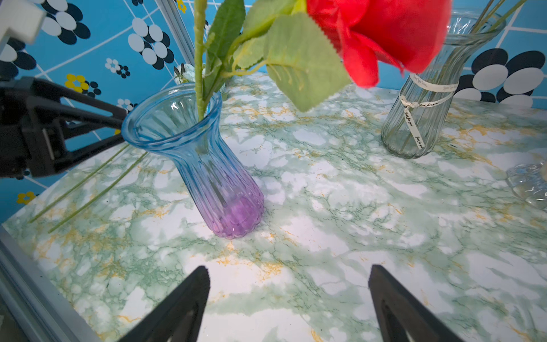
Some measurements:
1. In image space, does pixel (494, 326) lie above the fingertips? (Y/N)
N.
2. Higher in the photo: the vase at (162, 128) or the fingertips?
The vase at (162, 128) is higher in the photo.
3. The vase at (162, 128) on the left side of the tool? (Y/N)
Y
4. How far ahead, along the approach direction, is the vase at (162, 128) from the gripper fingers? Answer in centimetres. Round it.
That'd be 16 cm.
